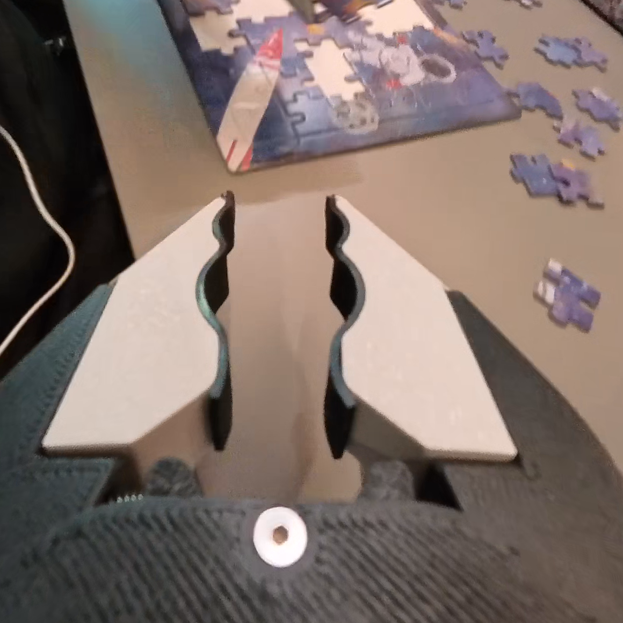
range to the spot at x=580, y=457 (millimetres) = 70
the spot at x=388, y=419–the spot at x=534, y=357 distance (millimetres) = 180
the spot at x=220, y=311 depth (from camera) (millimetres) = 193
depth to the spot at x=534, y=357 (millimetres) = 225
